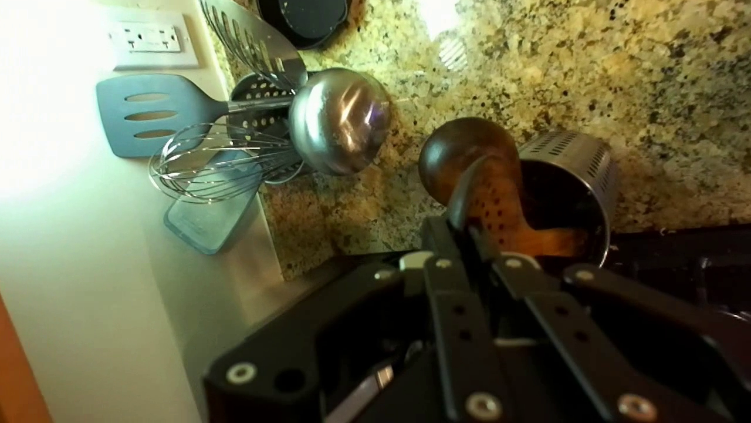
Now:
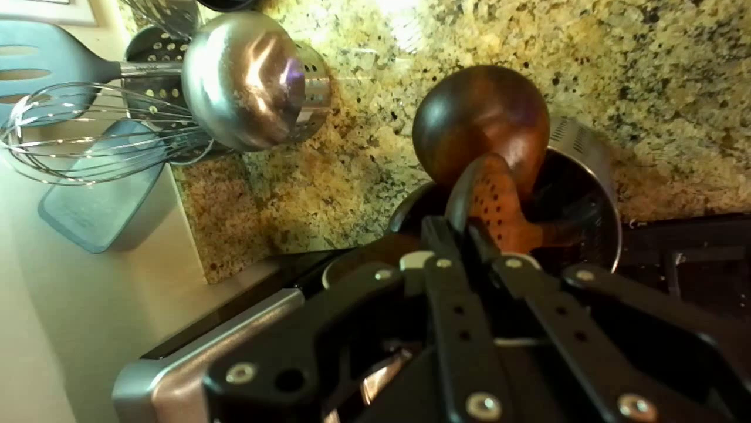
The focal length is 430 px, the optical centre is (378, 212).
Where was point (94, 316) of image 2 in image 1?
[203, 306]
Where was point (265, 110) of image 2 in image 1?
[354, 146]
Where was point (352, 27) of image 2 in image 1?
[410, 61]
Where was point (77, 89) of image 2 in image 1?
[197, 125]
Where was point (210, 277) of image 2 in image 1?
[286, 275]
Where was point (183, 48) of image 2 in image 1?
[275, 89]
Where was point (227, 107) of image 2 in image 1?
[326, 144]
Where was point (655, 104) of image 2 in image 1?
[682, 127]
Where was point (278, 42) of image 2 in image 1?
[362, 92]
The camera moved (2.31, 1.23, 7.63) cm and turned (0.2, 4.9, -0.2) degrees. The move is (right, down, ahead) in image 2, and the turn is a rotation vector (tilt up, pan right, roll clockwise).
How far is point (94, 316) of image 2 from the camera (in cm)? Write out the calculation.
Same point in image 1: (203, 306)
Lens distortion: small
Corrected for the turn = (203, 306) rotated by (-0.2, -4.9, 0.2) degrees = (158, 311)
Parallax in x = 158 - 94 = 64 px
Pixels from centre = 158 - 378 = -220 px
Depth = (focal length * move right - pixels from centre * move ahead) / parallax = (430 * 2.31 - (-220) * 7.63) / 64 = (993.3 - (-1678.6)) / 64 = 2671.9 / 64 = 41.7 cm
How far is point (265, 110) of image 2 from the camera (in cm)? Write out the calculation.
Same point in image 1: (354, 146)
Lens distortion: small
Corrected for the turn = (354, 146) rotated by (-0.2, -4.9, 0.2) degrees = (317, 147)
Parallax in x = 317 - 265 = 52 px
Pixels from centre = 317 - 378 = -61 px
Depth = (focal length * move right - pixels from centre * move ahead) / parallax = (430 * 2.31 - (-61) * 7.63) / 52 = (993.3 - (-465.43)) / 52 = 1458.73 / 52 = 28.1 cm
